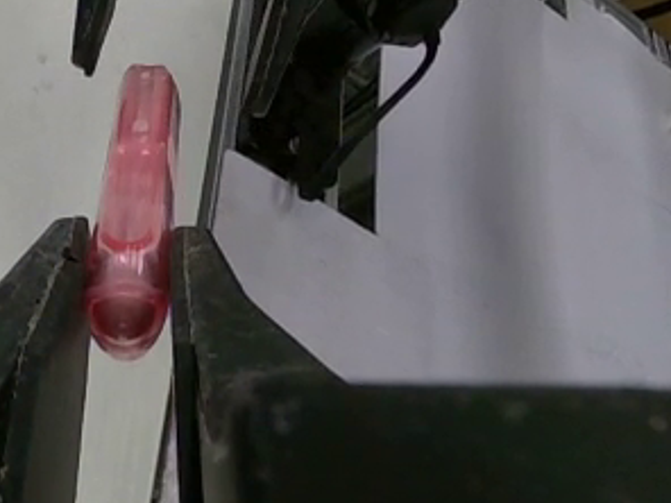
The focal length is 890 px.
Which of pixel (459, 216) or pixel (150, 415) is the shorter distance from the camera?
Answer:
pixel (150, 415)
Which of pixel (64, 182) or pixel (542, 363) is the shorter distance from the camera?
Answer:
pixel (64, 182)
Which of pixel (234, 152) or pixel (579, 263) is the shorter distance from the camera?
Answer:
pixel (234, 152)
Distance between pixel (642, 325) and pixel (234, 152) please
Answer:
approximately 400 millimeters
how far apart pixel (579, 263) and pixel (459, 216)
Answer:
approximately 132 millimeters
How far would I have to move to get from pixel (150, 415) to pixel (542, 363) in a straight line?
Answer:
approximately 323 millimeters
